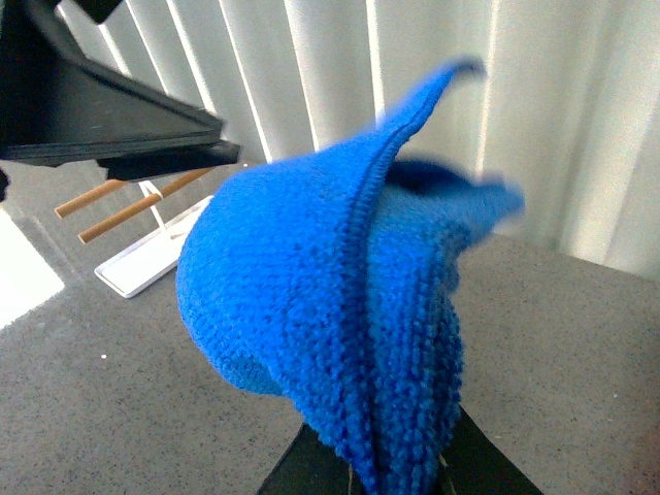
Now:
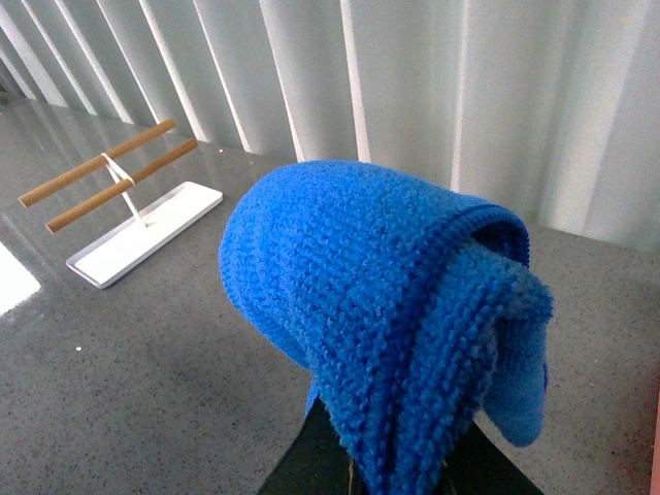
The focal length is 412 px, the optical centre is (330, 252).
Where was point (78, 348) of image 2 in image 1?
[104, 355]
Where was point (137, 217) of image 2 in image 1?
[163, 228]
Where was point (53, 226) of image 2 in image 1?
[85, 237]
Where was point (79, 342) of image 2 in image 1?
[105, 350]
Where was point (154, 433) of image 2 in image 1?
[173, 444]
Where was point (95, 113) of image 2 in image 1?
hidden
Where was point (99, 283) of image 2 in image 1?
[125, 292]
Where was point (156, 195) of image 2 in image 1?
[182, 208]
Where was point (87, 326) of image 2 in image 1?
[112, 334]
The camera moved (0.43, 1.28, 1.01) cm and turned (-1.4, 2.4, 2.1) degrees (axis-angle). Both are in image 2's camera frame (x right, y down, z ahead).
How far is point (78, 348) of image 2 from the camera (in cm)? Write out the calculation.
Match in image 1: (104, 355)
Lens distortion: small
Without the rotation = (104, 355) rotated by (1.4, -2.4, -2.1) degrees = (86, 355)
Disparity in x = 86 − 78 = 8 px, too small to triangulate
Depth ≈ 50.9 cm
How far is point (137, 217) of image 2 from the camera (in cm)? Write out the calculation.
Match in image 1: (163, 228)
Lens distortion: small
Without the rotation = (163, 228) rotated by (1.4, -2.4, -2.1) degrees = (141, 224)
Disparity in y = 224 − 217 = 7 px, too small to triangulate
Depth ≈ 67.3 cm
